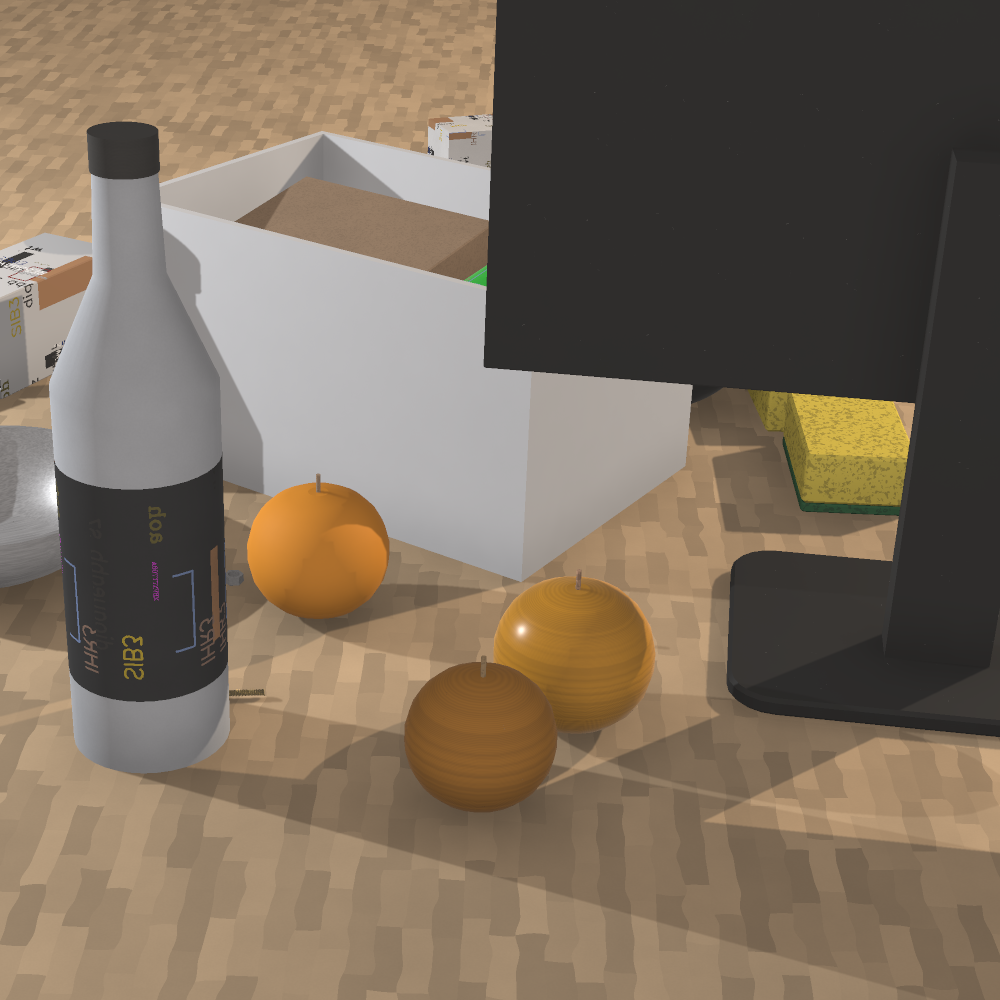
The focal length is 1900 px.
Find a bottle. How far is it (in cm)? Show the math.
Location: (139, 487)
Edges: (123, 122), (151, 772)
Size in pixels = √((151 − 123)² + (772 − 122)²) = 651 px
Real size ≈ 30.5 cm
Depth = focal length × real size / size in pixels = 1900 × 30.5 / 651 = 89.0 cm
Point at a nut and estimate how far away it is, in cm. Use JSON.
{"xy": [234, 577], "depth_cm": 107.1}
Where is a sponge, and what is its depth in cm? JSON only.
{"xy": [845, 454], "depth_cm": 117.2}
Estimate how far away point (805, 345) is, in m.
0.97
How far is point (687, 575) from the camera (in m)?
1.10
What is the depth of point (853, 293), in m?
0.95
